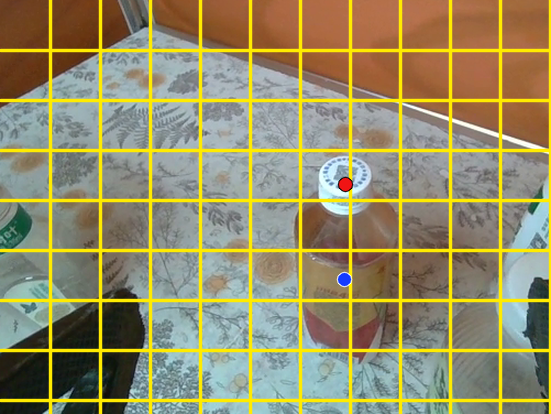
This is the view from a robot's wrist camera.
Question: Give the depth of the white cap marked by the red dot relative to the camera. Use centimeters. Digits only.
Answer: 22.7

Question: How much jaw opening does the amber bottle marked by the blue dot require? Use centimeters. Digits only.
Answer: 5.8

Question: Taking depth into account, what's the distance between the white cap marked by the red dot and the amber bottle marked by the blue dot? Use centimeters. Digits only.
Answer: 6.0

